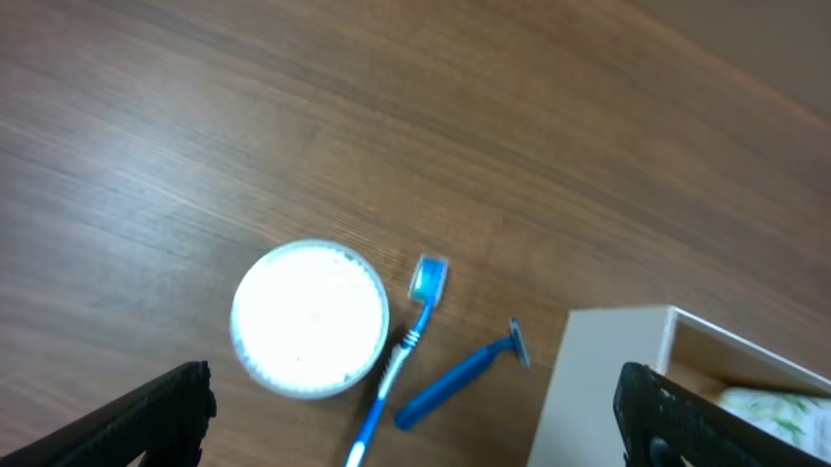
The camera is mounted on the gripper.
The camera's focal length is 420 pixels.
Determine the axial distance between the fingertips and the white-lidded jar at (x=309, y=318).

~0.110 m

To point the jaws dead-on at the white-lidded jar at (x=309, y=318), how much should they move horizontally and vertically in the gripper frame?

0.057 m left, then 0.066 m down

